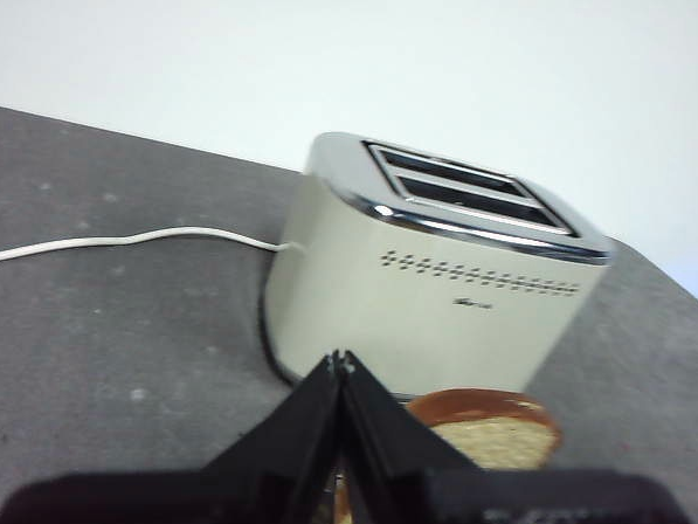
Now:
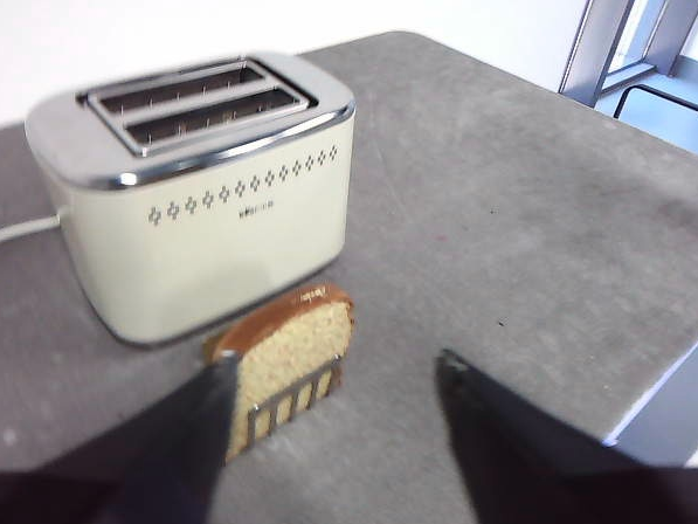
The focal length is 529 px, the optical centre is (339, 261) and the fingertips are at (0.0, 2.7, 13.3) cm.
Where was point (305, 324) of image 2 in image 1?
[505, 434]
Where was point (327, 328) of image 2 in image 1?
[520, 455]
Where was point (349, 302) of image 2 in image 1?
[558, 438]
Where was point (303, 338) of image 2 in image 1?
[492, 450]
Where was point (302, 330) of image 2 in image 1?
[498, 439]
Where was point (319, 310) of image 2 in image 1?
[528, 427]
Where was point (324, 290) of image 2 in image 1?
[542, 409]
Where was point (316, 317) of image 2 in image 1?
[519, 433]
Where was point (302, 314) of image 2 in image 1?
[511, 419]
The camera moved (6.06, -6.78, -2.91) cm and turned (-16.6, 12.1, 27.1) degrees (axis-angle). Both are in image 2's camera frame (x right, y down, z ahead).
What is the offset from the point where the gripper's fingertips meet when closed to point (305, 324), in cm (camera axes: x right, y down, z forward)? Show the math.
In image 1: (505, 434)
Lens distortion: small
Corrected for the turn = (505, 434) rotated by (16.6, -12.1, -27.1) degrees = (409, 214)
Disparity in y = 214 − 324 = -110 px
Pixels from centre = 214 − 261 = -47 px
Depth = (focal length × move down − pixels from centre × move ahead) ÷ disparity = (529 × (-6.78) − (-47) × (-2.91)) ÷ (-110) = (-3586.62 − 136.77) ÷ (-110) = -3723.39 ÷ (-110) = 33.8 cm
Right of the camera = (x − centre x) × depth ÷ focal length = (305 − 339) × 33.8 ÷ 529 = -2.2 cm
Down from the camera = (y − centre y) × depth ÷ focal length = (324 − 261) × 33.8 ÷ 529 = 4.0 cm
Offset = (right, down, depth) − fingertips = (-2.2, 4.0, 33.8) − (0.0, 2.7, 13.3) = (-2.2, 1.3, 20.5) cm
Would closing now pinch that exact spot? no
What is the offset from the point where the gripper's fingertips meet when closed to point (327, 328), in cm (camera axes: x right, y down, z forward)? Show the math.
In image 1: (520, 455)
Lens distortion: small
Corrected for the turn = (520, 455) rotated by (16.6, -12.1, -27.1) degrees = (428, 225)
Disparity in y = 225 − 328 = -103 px
Pixels from centre = 225 − 261 = -36 px
Depth = (focal length × move down − pixels from centre × move ahead) ÷ disparity = (529 × (-6.78) − (-36) × (-2.91)) ÷ (-103) = (-3586.62 − 104.76) ÷ (-103) = -3691.38 ÷ (-103) = 35.8 cm
Right of the camera = (x − centre x) × depth ÷ focal length = (327 − 339) × 35.8 ÷ 529 = -0.8 cm
Down from the camera = (y − centre y) × depth ÷ focal length = (328 − 261) × 35.8 ÷ 529 = 4.5 cm
Offset = (right, down, depth) − fingertips = (-0.8, 4.5, 35.8) − (0.0, 2.7, 13.3) = (-0.8, 1.8, 22.5) cm
Would closing now pinch that exact spot? no
